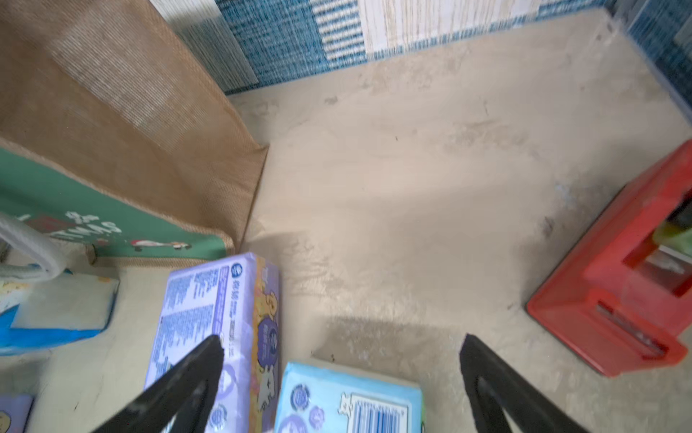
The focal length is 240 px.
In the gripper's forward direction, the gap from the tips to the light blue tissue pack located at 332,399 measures 3.2 cm.
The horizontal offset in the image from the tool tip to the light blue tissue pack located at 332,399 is 0.7 cm left.
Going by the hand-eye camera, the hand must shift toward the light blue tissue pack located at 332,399 down.
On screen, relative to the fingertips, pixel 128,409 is lower.
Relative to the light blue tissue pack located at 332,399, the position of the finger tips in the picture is higher.
